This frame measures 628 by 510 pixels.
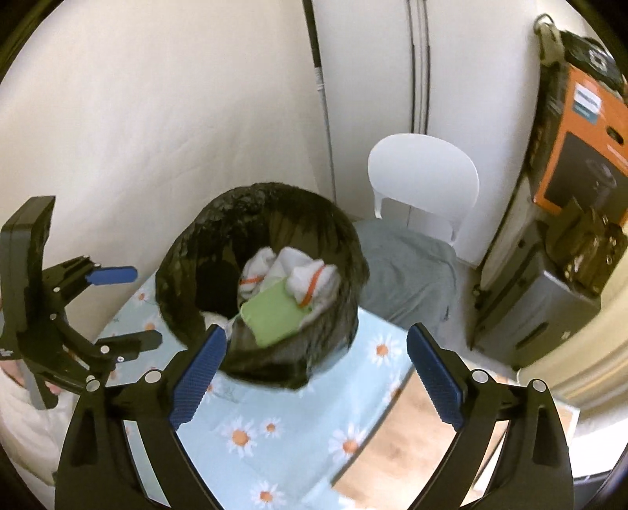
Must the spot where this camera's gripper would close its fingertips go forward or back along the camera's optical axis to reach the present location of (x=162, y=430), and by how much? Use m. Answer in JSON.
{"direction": "back", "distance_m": 0.082}

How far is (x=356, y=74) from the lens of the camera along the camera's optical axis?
85.0cm

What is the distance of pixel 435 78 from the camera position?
2.182 ft

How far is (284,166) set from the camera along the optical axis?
0.813 meters

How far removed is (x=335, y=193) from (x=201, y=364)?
4.949 ft

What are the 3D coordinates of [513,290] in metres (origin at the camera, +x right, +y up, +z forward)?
(0.725, -0.106, 0.648)

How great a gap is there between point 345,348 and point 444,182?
0.677 m

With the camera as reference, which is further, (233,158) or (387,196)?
(387,196)

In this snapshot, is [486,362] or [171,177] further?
[486,362]

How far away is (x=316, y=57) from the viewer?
2.795 feet

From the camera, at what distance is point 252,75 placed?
1.803 feet

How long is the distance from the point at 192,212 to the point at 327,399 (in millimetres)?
563

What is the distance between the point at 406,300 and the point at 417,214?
69.7 centimetres

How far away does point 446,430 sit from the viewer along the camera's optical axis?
0.228 metres

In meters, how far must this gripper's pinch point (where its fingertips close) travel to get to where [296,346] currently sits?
0.059

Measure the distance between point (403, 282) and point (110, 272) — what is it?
73.4cm

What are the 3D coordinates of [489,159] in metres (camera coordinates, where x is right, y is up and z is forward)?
(0.755, 0.435, 0.760)

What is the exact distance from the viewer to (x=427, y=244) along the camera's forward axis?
807 millimetres

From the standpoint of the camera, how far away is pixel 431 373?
0.082 metres

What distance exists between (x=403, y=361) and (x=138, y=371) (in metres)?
0.490

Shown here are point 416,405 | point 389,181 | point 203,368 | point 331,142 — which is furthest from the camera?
point 331,142

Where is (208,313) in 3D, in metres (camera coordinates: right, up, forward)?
(-0.149, -0.075, 0.316)

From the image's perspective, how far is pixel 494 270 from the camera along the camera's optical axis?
922 mm

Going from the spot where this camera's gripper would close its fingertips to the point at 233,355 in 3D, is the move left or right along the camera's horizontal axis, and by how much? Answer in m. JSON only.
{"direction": "left", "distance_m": 0.064}

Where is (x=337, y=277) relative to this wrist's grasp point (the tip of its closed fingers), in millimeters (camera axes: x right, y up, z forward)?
(27, 18, 142)

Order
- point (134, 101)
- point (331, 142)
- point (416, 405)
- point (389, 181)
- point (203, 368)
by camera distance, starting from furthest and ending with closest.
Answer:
1. point (331, 142)
2. point (389, 181)
3. point (134, 101)
4. point (416, 405)
5. point (203, 368)

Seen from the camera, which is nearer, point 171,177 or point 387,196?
point 171,177
